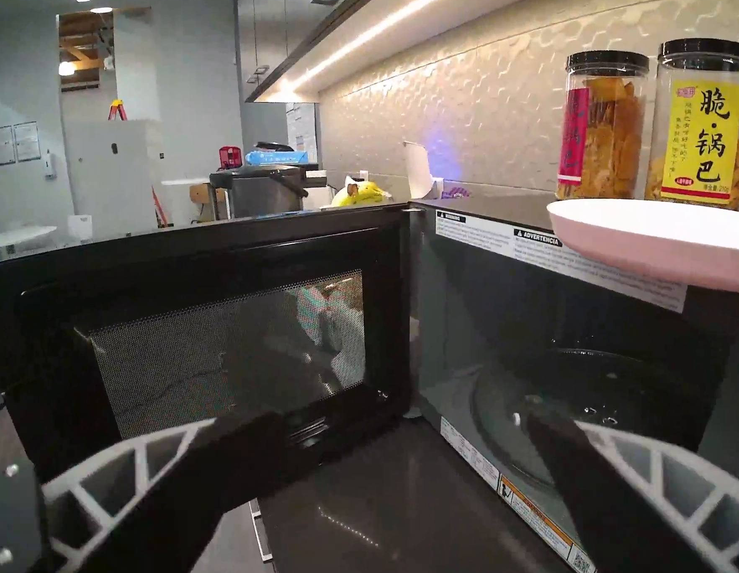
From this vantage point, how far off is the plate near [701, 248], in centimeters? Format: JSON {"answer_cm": 15.0}
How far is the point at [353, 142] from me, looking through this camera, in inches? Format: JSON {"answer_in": 63.3}
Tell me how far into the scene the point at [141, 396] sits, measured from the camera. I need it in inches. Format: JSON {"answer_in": 13.9}
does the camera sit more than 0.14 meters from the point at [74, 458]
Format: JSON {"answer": true}
